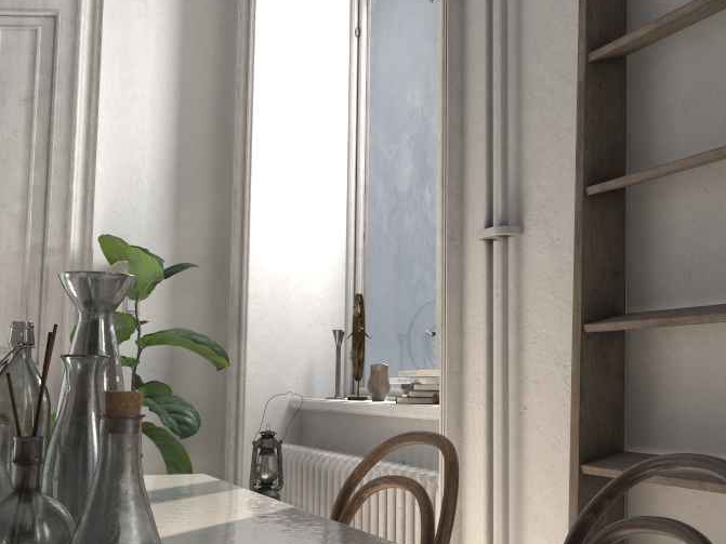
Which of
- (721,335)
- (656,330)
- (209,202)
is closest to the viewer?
(721,335)

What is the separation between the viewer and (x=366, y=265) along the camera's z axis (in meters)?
4.27

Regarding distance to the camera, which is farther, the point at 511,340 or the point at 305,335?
the point at 305,335

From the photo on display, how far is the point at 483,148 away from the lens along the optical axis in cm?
236

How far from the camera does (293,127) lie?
170 inches

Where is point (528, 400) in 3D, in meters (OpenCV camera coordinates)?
(0.36, 0.28, 2.11)

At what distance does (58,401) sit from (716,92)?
1.19m

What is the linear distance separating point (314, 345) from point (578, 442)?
8.44ft

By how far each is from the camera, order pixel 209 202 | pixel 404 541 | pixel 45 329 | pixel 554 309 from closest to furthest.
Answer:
1. pixel 554 309
2. pixel 404 541
3. pixel 45 329
4. pixel 209 202

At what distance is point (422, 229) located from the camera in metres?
3.78

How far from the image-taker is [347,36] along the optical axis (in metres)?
4.48

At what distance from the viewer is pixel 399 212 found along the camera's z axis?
398 cm

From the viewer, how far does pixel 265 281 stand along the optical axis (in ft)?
13.8

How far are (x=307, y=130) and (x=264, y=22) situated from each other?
518mm

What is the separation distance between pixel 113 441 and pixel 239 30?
3703 millimetres

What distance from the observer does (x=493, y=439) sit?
2.23 meters

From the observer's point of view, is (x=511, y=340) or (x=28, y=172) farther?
(x=28, y=172)

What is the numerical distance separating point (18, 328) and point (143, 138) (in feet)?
10.6

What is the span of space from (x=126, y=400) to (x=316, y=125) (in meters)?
3.53

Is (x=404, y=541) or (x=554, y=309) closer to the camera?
(x=554, y=309)

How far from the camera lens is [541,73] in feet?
7.03

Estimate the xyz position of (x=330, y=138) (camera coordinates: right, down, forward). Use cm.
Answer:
(-15, -61, 439)

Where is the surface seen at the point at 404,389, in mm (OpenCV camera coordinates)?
(143, 409, 3326)
